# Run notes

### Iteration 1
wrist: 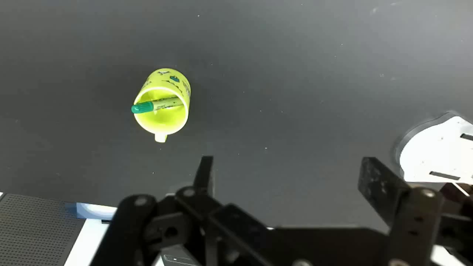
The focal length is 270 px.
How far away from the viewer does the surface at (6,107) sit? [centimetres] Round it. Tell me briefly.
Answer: Close to 51 cm.

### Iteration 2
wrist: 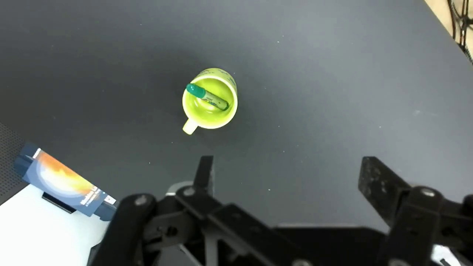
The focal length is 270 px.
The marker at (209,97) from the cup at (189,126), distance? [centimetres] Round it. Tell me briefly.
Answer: ~6 cm
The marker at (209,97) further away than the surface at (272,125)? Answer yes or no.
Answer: No
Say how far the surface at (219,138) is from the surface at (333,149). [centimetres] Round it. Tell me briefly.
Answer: Around 24 cm, point to point.
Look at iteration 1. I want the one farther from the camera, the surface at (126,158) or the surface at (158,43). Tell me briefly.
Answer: My answer is the surface at (126,158).
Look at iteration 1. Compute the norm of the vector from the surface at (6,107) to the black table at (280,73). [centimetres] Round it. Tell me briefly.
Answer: 52 cm or so.
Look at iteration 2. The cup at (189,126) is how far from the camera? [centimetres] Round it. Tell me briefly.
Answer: Roughly 46 cm.
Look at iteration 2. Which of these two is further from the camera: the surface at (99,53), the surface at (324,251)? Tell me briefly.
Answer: I'd go with the surface at (99,53).
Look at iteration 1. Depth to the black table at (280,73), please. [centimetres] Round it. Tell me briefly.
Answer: I'd say 53 cm.
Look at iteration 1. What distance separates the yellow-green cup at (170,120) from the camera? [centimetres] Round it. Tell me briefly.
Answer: Approximately 49 cm.
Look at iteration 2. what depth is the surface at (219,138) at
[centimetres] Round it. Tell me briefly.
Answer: Approximately 55 cm.
